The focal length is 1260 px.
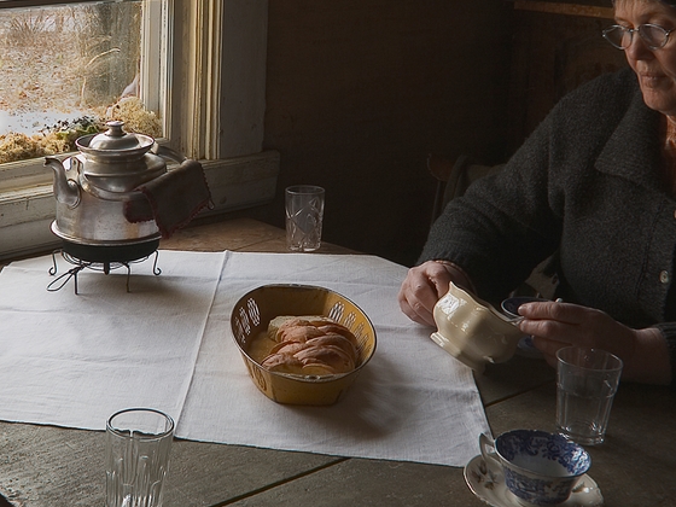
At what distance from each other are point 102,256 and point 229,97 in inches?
26.8

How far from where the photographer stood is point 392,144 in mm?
3081

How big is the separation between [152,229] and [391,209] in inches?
42.7

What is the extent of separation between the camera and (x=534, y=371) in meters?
1.93

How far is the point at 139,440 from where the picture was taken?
4.56 feet

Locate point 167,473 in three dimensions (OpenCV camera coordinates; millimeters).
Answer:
(-210, 271, 1527)

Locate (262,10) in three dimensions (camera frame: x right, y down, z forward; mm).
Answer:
(-161, -515, 2690)

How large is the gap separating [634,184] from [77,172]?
95 cm

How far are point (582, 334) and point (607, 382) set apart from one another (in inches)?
6.8

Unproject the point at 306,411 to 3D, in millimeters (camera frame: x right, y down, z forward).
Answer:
(-44, 216, 1714)

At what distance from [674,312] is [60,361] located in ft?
3.29

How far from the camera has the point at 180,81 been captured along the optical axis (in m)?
2.67

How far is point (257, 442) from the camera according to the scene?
1615 millimetres

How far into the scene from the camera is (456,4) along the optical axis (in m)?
3.11

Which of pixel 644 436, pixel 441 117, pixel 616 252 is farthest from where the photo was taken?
pixel 441 117

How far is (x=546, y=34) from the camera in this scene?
316 centimetres

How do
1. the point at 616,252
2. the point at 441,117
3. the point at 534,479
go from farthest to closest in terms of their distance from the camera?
the point at 441,117, the point at 616,252, the point at 534,479

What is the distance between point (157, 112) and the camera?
2680 millimetres

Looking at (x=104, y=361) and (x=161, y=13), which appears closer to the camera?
(x=104, y=361)

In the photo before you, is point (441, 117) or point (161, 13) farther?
point (441, 117)

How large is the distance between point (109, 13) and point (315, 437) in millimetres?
1224

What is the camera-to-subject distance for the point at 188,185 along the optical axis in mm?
2202

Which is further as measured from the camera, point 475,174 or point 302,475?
point 475,174
